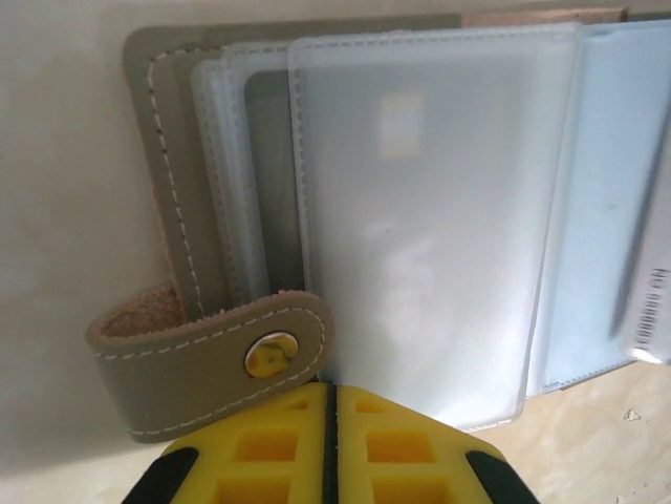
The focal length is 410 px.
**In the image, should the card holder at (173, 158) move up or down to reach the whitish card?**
Down

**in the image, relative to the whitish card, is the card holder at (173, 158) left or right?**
Left

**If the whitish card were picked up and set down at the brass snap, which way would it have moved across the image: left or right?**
Left

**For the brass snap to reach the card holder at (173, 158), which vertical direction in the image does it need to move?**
Up

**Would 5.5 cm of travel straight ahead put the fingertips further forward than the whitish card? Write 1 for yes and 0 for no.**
1

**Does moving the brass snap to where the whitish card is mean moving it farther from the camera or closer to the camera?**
Farther

